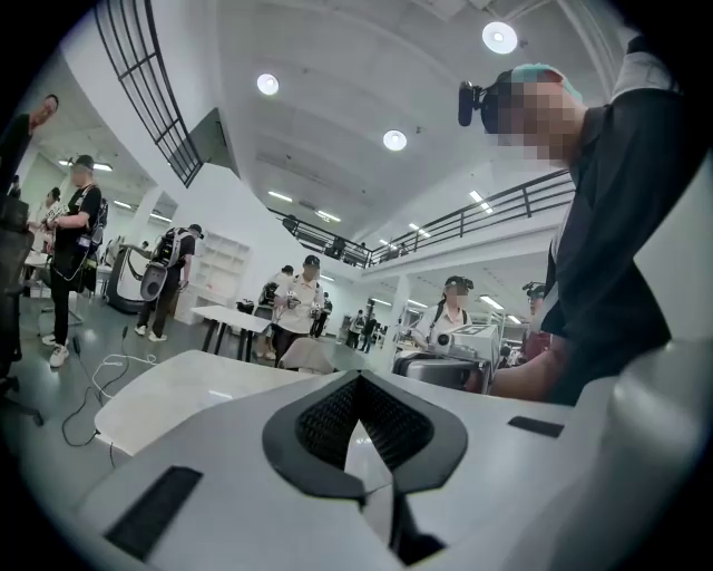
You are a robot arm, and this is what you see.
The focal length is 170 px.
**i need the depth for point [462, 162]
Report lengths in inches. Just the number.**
133.7

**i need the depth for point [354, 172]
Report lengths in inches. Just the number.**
201.7

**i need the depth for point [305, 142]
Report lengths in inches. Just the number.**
170.6

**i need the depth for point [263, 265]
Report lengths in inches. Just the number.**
140.3

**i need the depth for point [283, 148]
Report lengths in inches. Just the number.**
184.1

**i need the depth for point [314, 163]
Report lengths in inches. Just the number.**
202.4

